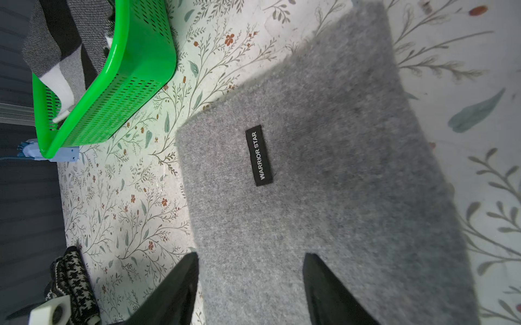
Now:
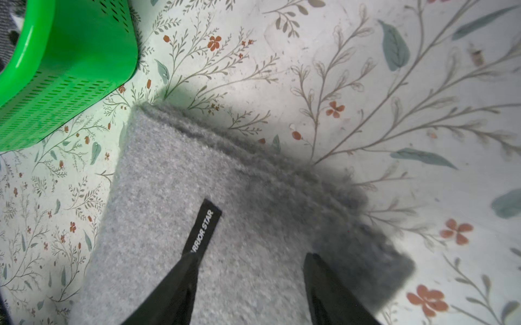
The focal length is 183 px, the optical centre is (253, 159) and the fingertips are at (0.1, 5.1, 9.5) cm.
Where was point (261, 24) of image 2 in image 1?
[262, 18]
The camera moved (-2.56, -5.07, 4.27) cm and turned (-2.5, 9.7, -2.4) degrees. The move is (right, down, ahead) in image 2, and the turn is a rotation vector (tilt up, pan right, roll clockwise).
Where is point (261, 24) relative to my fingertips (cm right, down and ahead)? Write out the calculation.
In image 1: (262, 18)
Lens distortion: small
Corrected for the turn = (262, 18) rotated by (2.5, -9.7, 2.4) degrees = (237, 4)
Shift in x = 237 - 261 = -24 px
Pixels from centre = 237 - 253 = -16 px
Depth = (focal length * move right - pixels from centre * move ahead) / shift = (183 * (-2.56) - (-16) * 4.27) / (-24) = (-468.48 - (-68.32)) / (-24) = -400.16 / (-24) = 16.7 cm
Right of the camera ~ 0.7 cm
Down from the camera ~ -11.6 cm
Offset = (right, down, depth) - fingertips = (0.7, -11.6, 16.7) - (0.1, 5.1, 9.5) = (0.6, -16.7, 7.2) cm
Between the fingers? no
